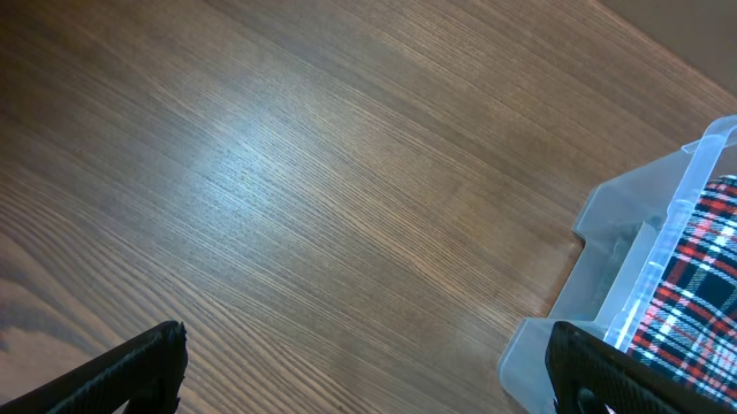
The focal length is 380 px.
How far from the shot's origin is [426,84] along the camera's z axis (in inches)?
15.31

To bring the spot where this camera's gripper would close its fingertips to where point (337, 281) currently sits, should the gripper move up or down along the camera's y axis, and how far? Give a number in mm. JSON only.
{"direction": "down", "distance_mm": 34}

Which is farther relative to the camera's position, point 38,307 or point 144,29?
point 144,29

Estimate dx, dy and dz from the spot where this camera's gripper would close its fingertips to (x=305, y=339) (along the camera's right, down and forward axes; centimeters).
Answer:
(-5.6, 8.6, 24.2)

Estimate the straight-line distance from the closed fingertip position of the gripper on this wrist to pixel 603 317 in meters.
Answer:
0.223

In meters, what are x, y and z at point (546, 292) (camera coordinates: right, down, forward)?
(0.176, 0.084, 0.369)

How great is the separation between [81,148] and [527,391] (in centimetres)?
45.4

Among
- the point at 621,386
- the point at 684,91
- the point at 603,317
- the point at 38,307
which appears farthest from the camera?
the point at 684,91

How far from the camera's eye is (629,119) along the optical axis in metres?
0.411

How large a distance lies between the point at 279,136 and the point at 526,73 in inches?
10.76

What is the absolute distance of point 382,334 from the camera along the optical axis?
1.133 feet

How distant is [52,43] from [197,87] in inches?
5.49

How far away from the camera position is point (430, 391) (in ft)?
1.124

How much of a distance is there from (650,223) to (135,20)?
48.7cm

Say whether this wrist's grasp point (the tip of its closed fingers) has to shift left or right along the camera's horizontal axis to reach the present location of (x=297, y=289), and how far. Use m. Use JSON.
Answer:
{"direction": "left", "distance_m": 0.065}

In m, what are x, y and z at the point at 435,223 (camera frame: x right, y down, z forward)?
(0.065, 0.015, 0.367)

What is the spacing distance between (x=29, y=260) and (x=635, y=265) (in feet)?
1.578

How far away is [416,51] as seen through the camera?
39.3 centimetres

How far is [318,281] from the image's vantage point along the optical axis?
1.135 ft

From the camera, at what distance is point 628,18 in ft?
1.412

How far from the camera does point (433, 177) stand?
374 mm

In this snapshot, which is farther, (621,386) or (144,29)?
(144,29)

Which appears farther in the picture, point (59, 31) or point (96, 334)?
point (59, 31)

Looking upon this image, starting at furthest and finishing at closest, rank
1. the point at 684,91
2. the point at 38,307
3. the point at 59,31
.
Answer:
the point at 684,91 > the point at 59,31 > the point at 38,307

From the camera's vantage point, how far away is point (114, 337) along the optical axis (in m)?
0.319

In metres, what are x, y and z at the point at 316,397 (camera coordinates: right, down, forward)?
(-0.047, 0.169, 0.331)

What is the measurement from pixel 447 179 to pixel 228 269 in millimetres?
225
